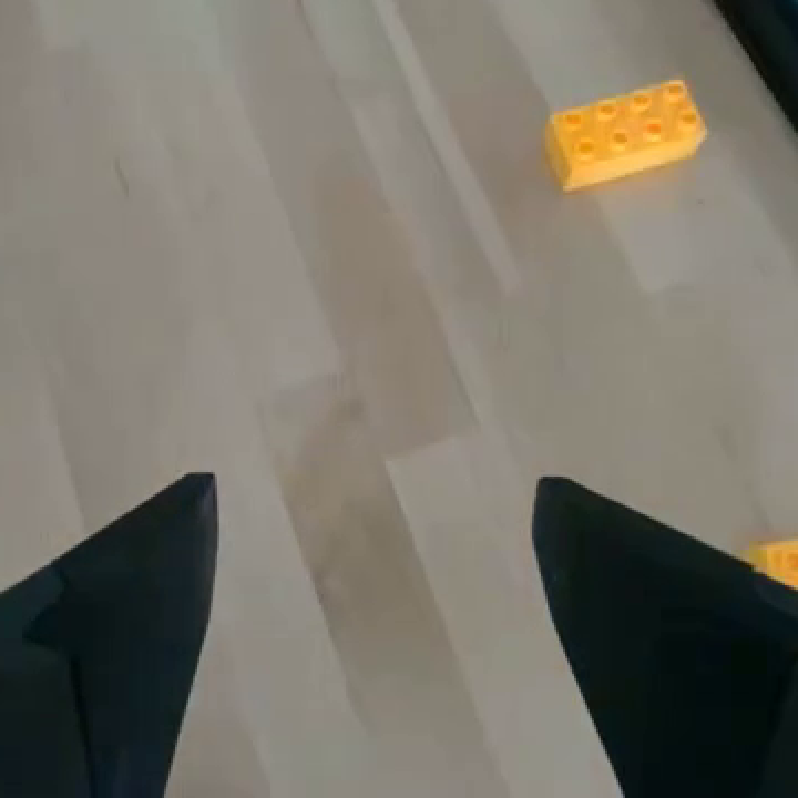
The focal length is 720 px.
From the hand's current position, the yellow-orange block at (x=628, y=134) is to the right.
On the wrist cam picture, the yellow-orange block at (x=628, y=134) is away from where the fingers aim, vertically, by 5 centimeters up.
